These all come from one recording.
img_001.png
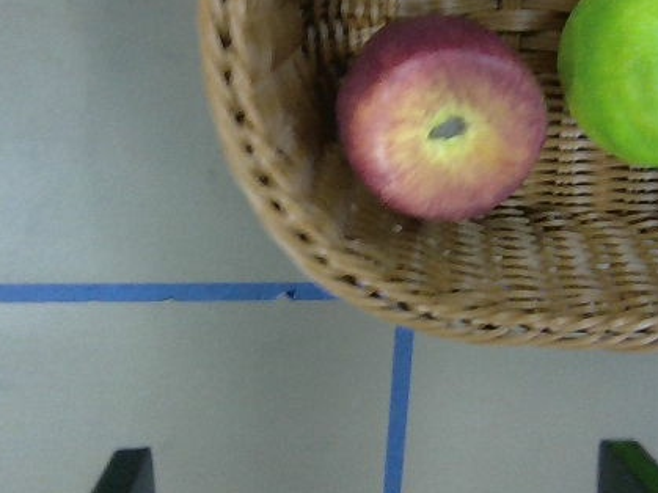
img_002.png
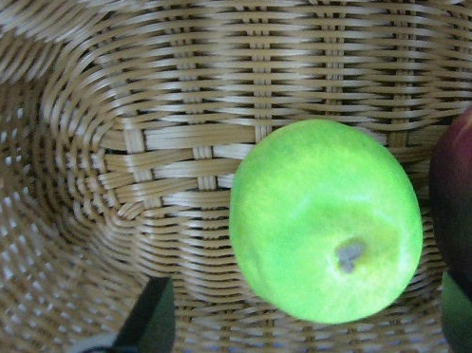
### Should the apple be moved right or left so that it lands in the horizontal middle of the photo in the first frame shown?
left

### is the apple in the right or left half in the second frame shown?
right

